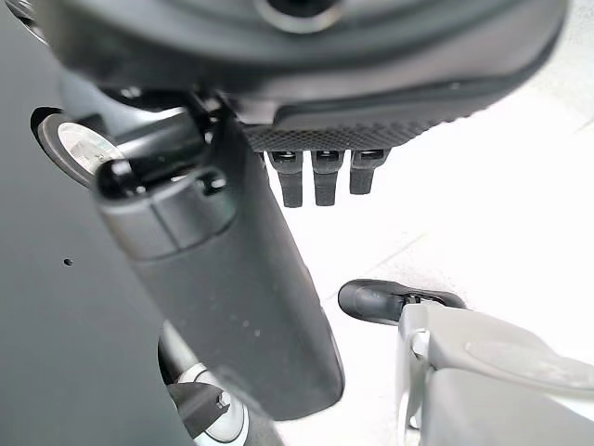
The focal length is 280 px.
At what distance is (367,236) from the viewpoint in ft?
1.65

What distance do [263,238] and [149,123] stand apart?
33 millimetres

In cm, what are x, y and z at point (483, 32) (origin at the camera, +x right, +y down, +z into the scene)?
(3.2, -3.4, 4.6)

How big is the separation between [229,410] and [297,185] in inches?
18.28

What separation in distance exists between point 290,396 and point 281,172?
98mm

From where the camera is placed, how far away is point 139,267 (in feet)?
0.20

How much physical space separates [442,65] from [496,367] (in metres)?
0.13

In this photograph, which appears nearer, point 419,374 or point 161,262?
point 161,262

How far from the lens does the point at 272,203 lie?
7.2cm

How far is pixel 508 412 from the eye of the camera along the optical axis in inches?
3.47

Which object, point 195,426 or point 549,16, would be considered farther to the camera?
point 195,426

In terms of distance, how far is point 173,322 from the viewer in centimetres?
7.0

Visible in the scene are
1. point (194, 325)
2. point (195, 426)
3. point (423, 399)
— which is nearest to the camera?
point (194, 325)

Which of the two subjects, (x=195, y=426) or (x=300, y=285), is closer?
(x=300, y=285)

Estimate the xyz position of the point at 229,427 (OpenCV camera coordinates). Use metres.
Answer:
(-0.105, 0.317, 0.452)

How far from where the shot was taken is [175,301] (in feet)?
0.22

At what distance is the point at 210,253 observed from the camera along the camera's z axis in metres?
0.06

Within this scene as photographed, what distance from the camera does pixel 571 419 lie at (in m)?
0.09

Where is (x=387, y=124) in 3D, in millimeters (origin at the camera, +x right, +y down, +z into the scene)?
(23, -27, 70)

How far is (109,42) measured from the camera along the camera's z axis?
4.6cm

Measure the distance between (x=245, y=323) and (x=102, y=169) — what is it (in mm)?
48

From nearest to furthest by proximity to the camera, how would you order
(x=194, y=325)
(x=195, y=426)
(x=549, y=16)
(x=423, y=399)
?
(x=549, y=16) < (x=194, y=325) < (x=423, y=399) < (x=195, y=426)
